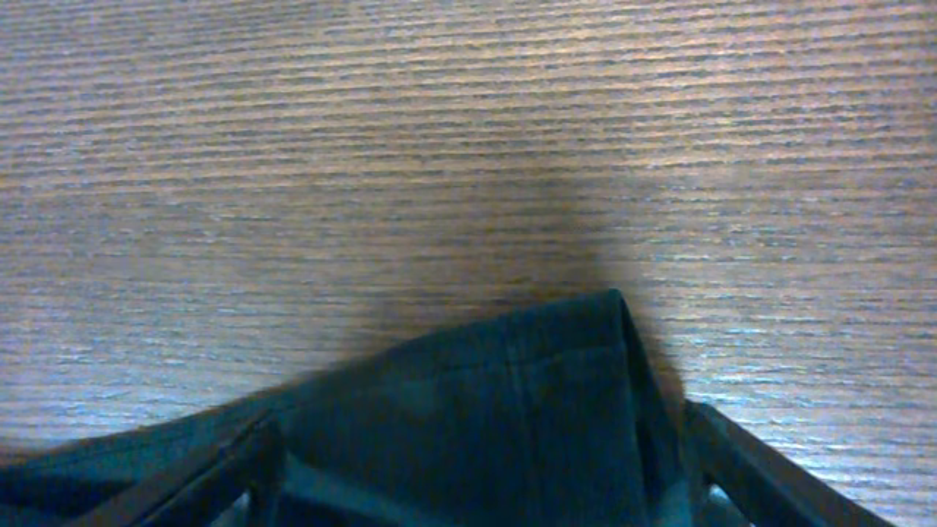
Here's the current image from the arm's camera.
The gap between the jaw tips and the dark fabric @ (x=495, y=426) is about 0.010 m.
